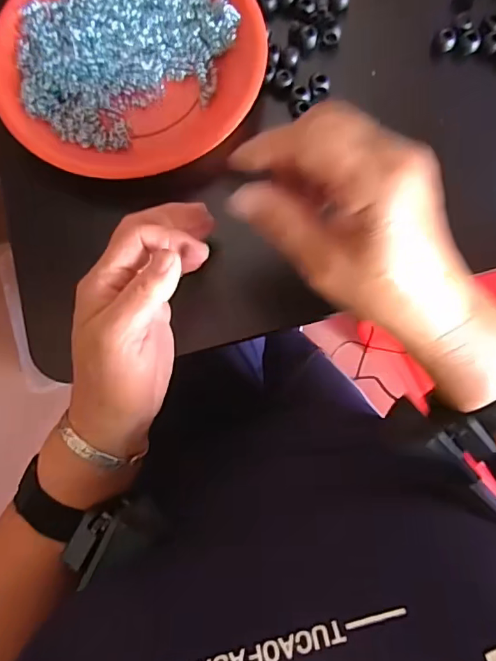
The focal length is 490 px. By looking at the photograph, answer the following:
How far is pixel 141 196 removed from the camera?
17.97 inches

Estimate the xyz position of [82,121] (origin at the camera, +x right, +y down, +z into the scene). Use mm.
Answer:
(-121, -153, 348)

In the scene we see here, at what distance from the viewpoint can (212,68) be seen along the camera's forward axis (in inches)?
14.03

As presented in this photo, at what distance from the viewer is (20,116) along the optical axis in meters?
0.338

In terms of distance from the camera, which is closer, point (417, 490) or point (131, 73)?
point (417, 490)

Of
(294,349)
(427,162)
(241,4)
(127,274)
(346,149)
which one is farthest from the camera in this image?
(294,349)

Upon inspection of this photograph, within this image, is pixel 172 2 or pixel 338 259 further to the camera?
pixel 172 2

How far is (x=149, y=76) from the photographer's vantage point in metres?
0.355

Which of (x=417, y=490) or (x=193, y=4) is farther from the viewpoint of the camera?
(x=193, y=4)

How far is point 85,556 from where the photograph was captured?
275 millimetres

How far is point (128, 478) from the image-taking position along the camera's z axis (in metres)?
0.292

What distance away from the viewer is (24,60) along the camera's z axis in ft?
1.133

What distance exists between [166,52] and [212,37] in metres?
0.036

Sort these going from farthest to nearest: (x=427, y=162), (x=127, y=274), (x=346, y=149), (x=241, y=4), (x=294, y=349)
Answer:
1. (x=294, y=349)
2. (x=241, y=4)
3. (x=127, y=274)
4. (x=427, y=162)
5. (x=346, y=149)

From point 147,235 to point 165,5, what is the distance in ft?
0.682

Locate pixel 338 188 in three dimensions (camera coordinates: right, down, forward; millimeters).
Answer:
(40, -63, 212)

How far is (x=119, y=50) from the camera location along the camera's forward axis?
0.353 meters

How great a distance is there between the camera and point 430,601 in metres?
0.253

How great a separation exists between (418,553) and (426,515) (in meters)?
0.020

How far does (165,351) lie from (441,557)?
0.632ft

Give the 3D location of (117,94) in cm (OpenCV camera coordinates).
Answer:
(-9.7, -17.5, 35.3)

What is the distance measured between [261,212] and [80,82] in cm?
21.2

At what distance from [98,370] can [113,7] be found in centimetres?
28.2
